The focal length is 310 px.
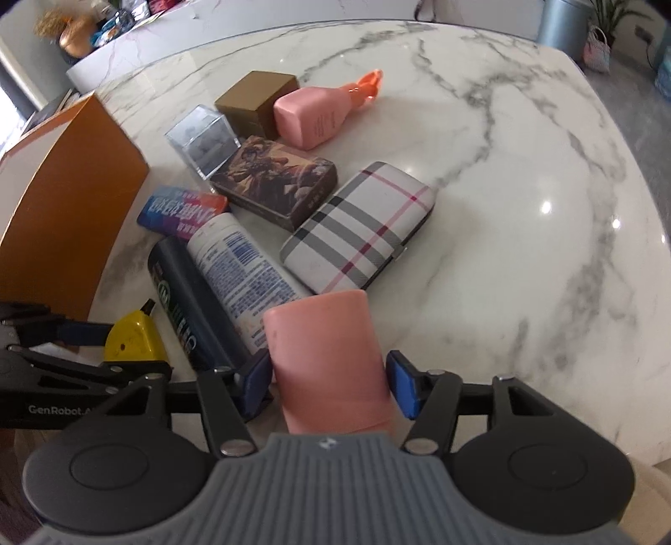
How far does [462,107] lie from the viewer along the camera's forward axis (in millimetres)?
263

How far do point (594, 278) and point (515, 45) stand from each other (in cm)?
39.5

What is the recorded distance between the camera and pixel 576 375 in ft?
0.522

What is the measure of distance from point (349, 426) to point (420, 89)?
324 mm

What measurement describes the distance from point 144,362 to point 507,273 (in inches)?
10.20

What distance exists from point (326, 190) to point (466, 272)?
11.8 cm

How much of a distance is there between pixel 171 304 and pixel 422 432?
0.178 meters

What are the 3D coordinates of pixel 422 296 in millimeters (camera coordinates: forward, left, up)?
(198, -59, -8)

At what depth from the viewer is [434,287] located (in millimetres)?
199

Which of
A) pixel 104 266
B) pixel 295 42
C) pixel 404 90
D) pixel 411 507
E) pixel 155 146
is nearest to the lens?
pixel 411 507

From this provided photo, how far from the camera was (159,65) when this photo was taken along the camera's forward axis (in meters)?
0.444

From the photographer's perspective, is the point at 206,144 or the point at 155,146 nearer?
the point at 206,144

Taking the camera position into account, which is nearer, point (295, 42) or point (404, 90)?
point (404, 90)

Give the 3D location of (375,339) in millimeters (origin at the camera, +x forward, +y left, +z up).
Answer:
(125, -18, -22)

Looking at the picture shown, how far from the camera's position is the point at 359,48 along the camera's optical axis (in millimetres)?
333

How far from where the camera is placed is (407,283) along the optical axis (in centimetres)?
20.3

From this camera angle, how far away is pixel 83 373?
0.140 m

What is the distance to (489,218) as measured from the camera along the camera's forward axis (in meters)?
0.213

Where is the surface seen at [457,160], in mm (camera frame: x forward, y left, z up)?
(237, -107, 104)

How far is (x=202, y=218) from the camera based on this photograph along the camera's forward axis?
233 mm

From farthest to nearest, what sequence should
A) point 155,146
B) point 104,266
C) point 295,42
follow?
point 295,42 → point 155,146 → point 104,266

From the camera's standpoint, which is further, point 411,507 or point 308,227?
point 308,227

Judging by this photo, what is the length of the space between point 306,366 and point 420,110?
0.270 m
